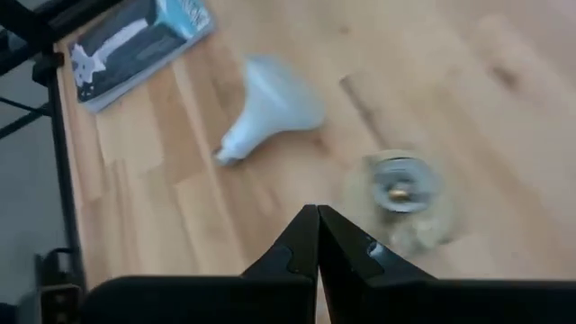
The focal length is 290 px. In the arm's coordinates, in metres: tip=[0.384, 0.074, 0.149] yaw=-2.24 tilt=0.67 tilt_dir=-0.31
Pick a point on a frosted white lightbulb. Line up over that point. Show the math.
Frosted white lightbulb: pixel (283, 106)
Going straight down, the gripper lands at: (348, 228)
Offset right in the picture ≈ -0.050 m
Offset up in the picture ≈ 0.105 m
Picture right, in the arm's axes = (cos(yaw), sin(yaw)) = (cos(-2.24), sin(-2.24)) = (-0.620, -0.784)
Picture up, in the arm's axes = (-sin(yaw), cos(yaw)) = (0.784, -0.620)
Move = offset right * picture right + offset up * picture up = -0.050 * (-0.620, -0.784) + 0.105 * (0.784, -0.620) = (0.113, -0.026) m
Target = tip + move = (0.384, 0.074) + (0.113, -0.026) = (0.497, 0.048) m
Distance to move = sqrt(0.113^2 + (-0.026)^2) = 0.116 m
Already lined up (within 0.02 m)? 0.116 >= 0.02, so no
